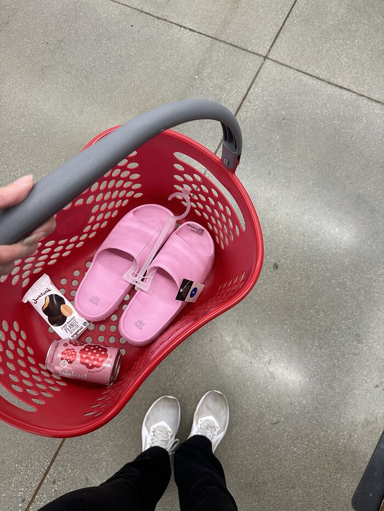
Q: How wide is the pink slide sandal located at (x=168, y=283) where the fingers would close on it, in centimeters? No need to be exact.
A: 9 centimeters
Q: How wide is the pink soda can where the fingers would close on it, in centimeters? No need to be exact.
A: 6 centimeters
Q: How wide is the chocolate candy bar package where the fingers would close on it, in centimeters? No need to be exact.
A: 5 centimeters
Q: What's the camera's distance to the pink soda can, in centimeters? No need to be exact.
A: 69 centimeters
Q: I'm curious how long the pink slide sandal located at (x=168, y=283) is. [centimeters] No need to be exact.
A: 24 centimeters
